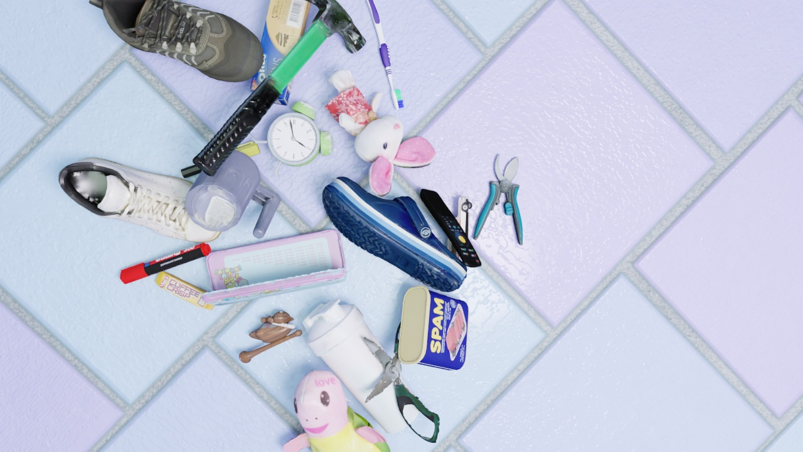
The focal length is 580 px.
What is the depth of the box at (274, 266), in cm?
86.8
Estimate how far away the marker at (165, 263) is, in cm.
88.1
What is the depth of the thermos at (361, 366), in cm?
88.7
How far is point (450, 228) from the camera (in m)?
0.866
